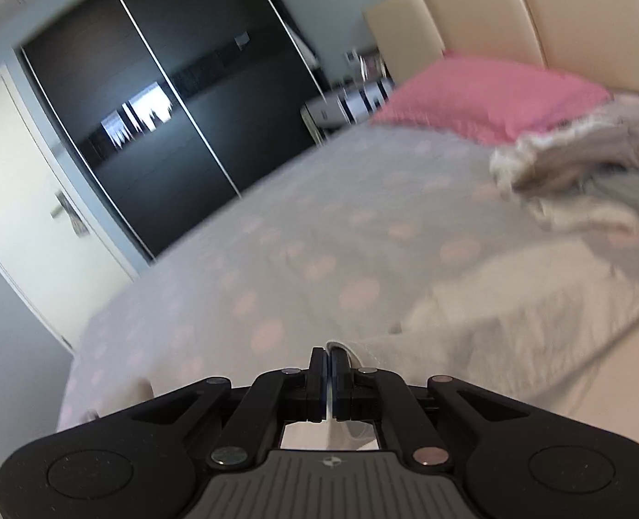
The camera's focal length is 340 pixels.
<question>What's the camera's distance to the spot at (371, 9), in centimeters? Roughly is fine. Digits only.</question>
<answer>132</answer>
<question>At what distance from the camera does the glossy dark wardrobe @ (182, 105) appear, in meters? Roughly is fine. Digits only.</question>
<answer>1.82</answer>
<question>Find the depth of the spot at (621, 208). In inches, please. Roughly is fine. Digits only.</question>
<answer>14</answer>
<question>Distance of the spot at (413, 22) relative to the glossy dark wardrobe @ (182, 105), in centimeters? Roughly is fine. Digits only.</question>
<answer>138</answer>
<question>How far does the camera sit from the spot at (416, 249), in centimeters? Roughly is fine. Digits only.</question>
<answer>57</answer>
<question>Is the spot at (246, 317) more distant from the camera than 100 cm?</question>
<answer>No.</answer>
